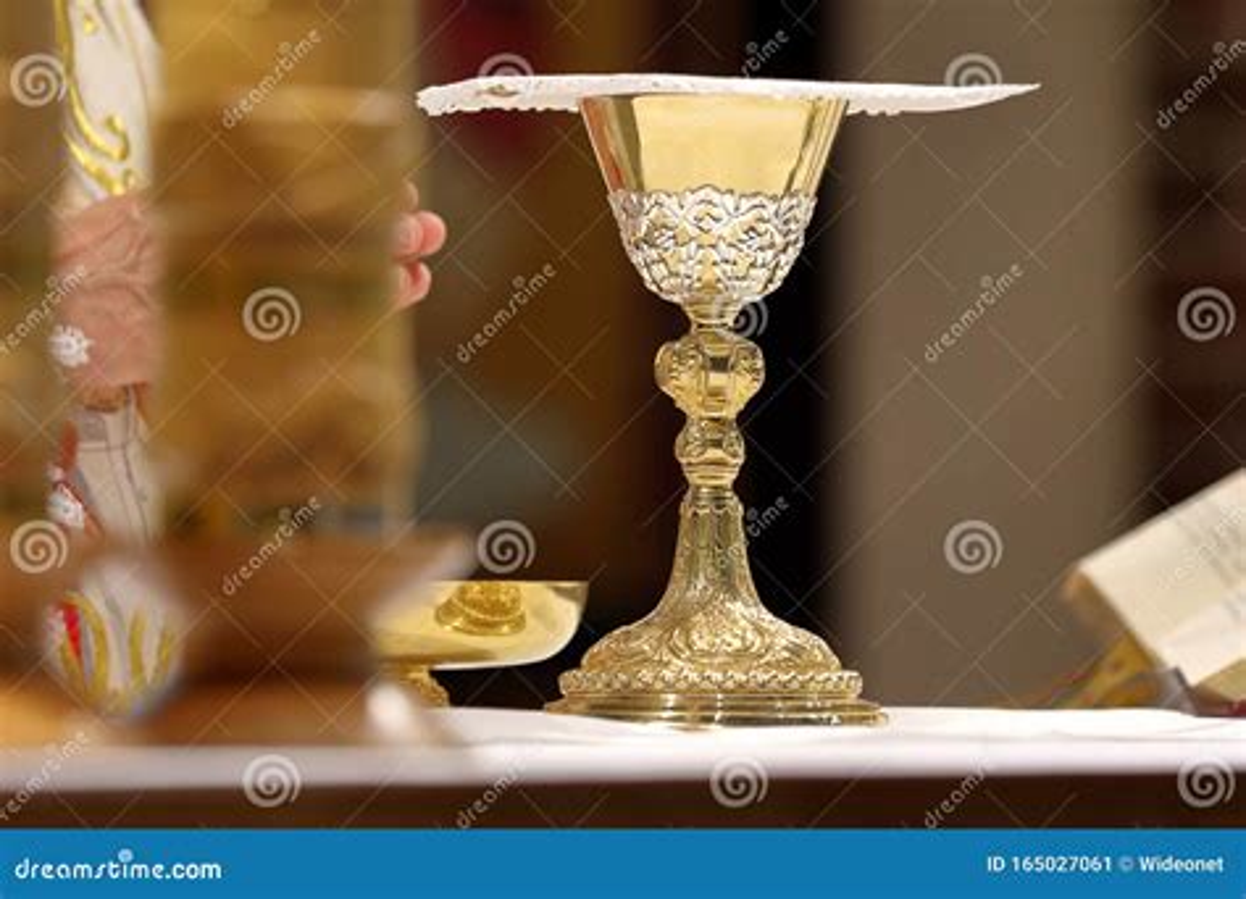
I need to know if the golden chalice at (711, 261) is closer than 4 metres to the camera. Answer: Yes
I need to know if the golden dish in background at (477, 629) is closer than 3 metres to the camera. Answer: Yes
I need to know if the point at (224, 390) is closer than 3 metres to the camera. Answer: Yes
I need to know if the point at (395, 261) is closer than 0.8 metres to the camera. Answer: No
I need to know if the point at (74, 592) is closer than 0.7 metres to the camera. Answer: No
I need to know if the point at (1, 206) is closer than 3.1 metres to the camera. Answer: Yes
